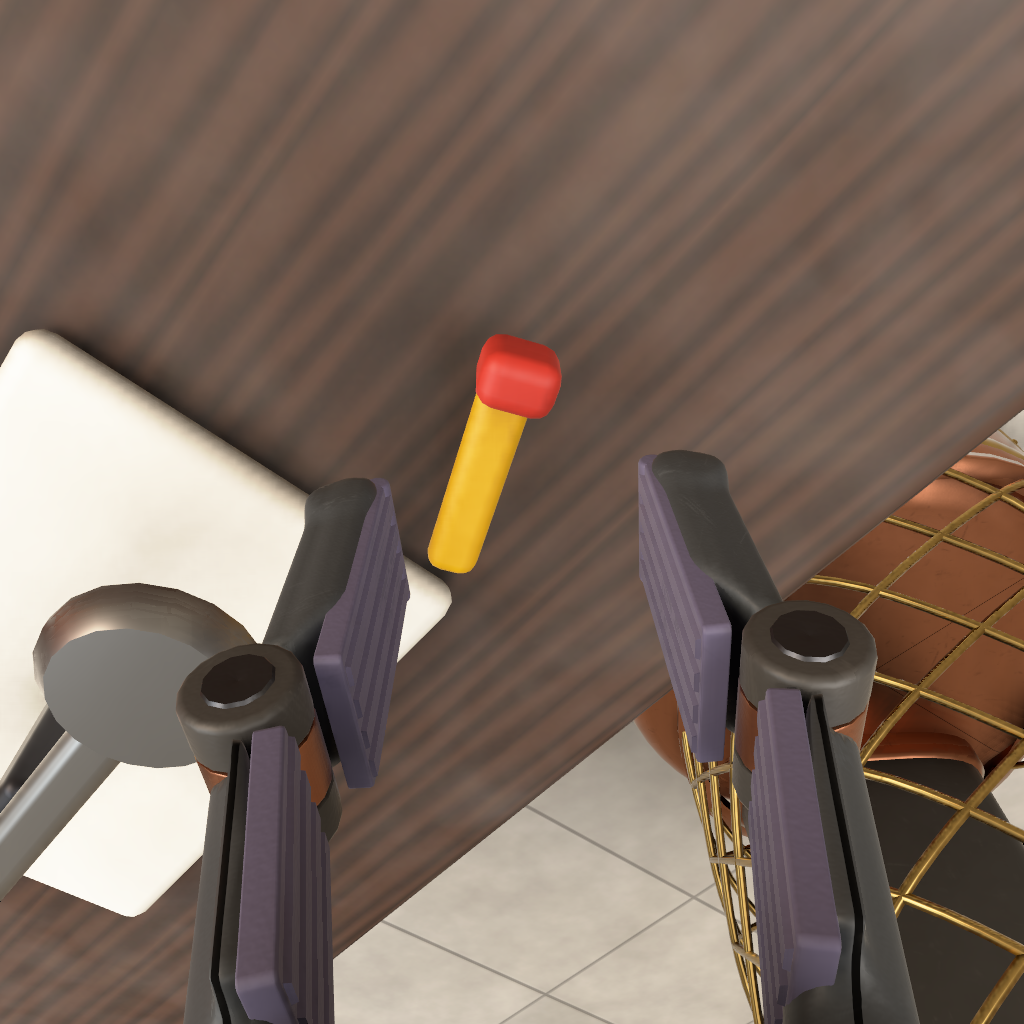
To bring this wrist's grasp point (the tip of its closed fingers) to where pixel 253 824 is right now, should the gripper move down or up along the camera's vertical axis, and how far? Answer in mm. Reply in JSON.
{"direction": "down", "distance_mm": 21}

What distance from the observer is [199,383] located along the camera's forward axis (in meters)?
0.204

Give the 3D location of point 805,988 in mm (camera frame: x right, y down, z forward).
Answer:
(25, 41, 74)

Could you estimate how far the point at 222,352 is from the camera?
0.656ft

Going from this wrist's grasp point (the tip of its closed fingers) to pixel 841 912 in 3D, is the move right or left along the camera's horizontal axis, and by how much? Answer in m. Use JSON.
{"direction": "right", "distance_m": 0.026}

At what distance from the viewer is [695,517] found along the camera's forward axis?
0.123m

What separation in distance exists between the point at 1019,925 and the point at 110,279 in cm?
98.2

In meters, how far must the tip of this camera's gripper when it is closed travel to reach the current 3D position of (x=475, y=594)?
0.104

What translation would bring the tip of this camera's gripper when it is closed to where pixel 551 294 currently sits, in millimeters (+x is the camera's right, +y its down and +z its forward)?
(7, -59, 58)

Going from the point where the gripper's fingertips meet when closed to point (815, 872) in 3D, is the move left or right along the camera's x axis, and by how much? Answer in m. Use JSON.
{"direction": "right", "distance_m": 0.025}

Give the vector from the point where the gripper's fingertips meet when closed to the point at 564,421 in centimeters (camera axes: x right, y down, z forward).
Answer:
(1.1, -3.2, 7.5)

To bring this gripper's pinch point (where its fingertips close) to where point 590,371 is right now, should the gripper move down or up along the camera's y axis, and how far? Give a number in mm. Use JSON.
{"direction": "up", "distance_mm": 43}

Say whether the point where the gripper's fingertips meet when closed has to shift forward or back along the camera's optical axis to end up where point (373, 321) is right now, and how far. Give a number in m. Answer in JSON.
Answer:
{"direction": "forward", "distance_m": 0.061}

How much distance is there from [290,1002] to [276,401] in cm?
15.3

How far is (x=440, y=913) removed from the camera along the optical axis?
155.5 centimetres

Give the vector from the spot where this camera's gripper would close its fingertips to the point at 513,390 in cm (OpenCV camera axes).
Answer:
(-0.1, -3.3, 2.9)

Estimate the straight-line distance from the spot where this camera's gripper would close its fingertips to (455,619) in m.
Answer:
0.111

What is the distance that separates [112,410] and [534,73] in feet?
0.380

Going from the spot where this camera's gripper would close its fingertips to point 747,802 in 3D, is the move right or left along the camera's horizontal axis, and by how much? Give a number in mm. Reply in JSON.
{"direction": "right", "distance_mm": 28}

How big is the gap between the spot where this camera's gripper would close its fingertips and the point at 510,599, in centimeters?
10.5
